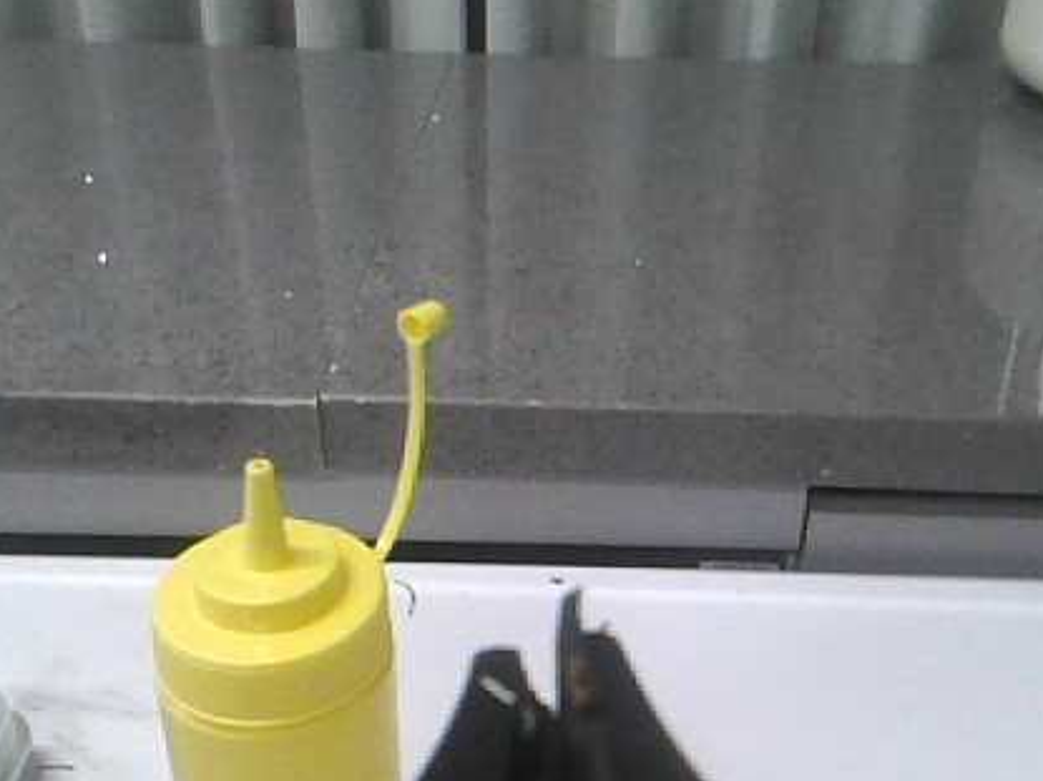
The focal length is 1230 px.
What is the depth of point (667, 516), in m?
0.593
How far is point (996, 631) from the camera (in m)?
0.563
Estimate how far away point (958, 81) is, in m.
1.009
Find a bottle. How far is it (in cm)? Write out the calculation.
Location: (275, 649)
Endpoints: (156, 630), (394, 654)
Apparent span = √((394 − 156)² + (654 − 630)²) = 239 px
True span ≈ 6.1 cm
Distance from the camera = focal length × true span ÷ apparent span = 1230 × 6.1 ÷ 239 = 31.4 cm
